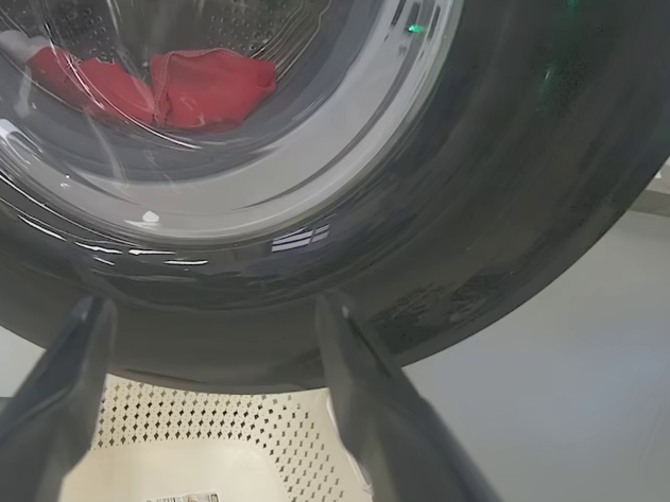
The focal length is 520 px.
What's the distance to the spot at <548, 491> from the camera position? 76.3cm
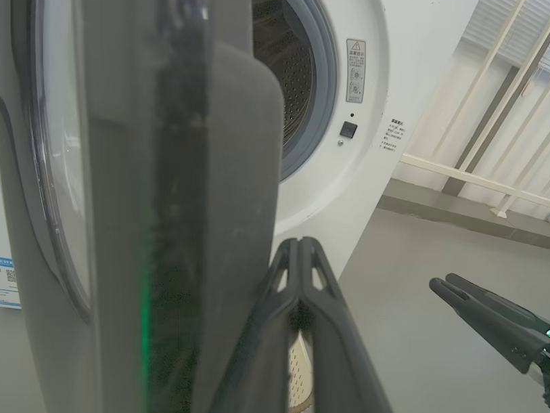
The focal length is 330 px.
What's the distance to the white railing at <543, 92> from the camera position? 138.5cm
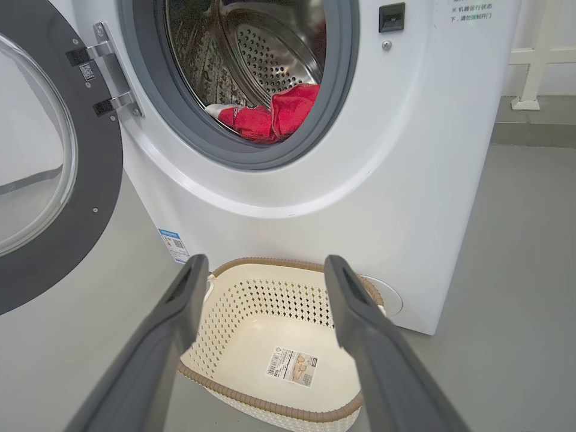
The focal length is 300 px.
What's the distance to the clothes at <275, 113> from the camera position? 48.7cm
